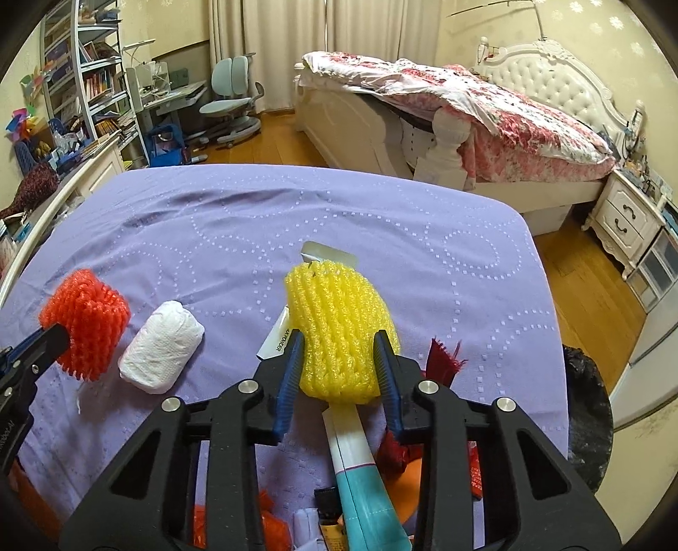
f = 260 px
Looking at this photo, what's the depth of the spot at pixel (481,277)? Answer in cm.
It's 19.8 centimetres away.
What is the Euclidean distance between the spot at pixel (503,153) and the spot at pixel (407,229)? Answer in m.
Best guess: 0.614 metres.
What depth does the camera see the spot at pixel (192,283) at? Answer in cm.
It's about 19.9 centimetres away.
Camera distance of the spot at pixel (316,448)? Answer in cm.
12.2 centimetres, roughly.
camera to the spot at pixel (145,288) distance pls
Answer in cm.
That's 19.3 centimetres.
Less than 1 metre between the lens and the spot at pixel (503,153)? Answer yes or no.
yes
